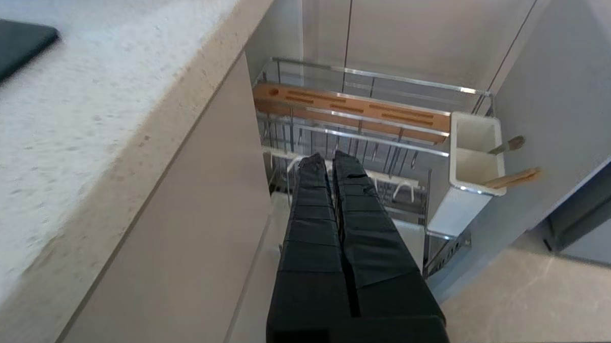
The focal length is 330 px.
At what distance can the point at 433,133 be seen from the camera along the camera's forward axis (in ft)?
1.84

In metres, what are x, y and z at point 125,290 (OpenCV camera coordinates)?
(-0.129, 0.086, 0.231)

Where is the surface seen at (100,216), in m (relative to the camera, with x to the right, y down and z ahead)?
(-0.101, 0.022, 0.158)

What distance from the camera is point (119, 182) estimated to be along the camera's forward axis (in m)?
0.17

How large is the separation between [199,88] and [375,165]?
0.46 m

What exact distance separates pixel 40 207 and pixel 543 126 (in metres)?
0.54

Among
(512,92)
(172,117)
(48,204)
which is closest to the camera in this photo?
(48,204)

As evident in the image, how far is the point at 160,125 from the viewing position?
0.628ft

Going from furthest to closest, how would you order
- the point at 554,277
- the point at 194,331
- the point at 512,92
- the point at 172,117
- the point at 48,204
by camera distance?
the point at 554,277 → the point at 512,92 → the point at 194,331 → the point at 172,117 → the point at 48,204

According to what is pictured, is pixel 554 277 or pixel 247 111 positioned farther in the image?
pixel 554 277

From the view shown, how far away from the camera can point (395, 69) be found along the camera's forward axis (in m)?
0.74

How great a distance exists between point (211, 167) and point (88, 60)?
149 millimetres

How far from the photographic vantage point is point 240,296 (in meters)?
0.50

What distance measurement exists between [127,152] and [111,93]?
0.05 m

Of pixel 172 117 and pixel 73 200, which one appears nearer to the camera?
pixel 73 200

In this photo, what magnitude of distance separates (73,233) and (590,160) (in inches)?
18.15

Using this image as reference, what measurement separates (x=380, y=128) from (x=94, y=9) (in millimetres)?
447

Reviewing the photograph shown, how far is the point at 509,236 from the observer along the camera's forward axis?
495mm

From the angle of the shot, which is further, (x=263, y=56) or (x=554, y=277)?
(x=554, y=277)

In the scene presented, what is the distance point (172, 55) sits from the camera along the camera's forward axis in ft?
0.70

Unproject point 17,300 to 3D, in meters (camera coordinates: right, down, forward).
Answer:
(-0.112, 0.050, 0.123)

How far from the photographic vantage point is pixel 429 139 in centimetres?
56.6

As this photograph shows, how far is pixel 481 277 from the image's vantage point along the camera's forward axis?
946 millimetres
